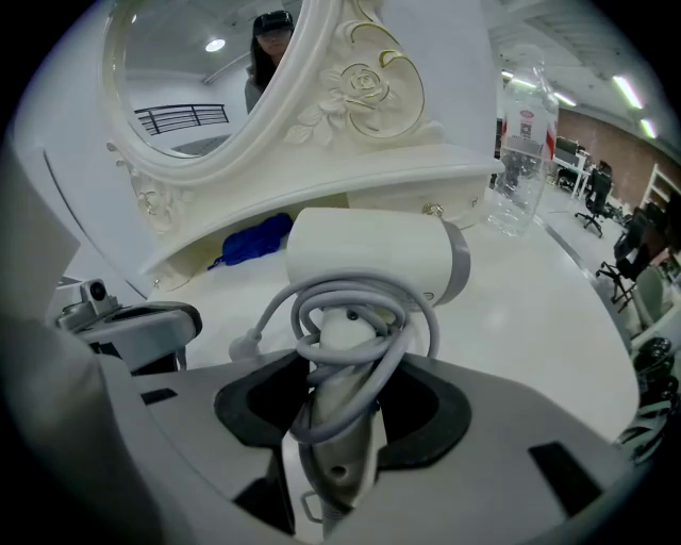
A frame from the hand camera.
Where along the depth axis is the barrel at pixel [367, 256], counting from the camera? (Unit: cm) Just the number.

8.4

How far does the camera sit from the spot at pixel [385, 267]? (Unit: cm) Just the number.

8.4

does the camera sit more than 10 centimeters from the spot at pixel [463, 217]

yes

